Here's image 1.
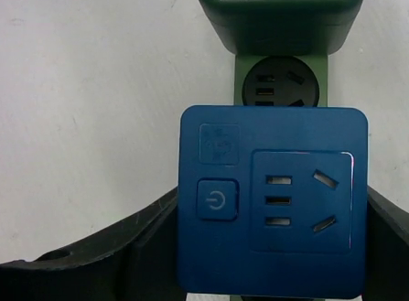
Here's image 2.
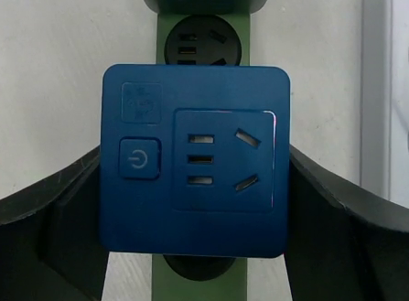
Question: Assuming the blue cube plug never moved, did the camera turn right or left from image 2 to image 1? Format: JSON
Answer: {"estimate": "left"}

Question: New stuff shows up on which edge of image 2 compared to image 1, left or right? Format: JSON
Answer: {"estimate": "right"}

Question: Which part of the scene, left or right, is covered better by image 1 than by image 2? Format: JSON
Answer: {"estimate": "left"}

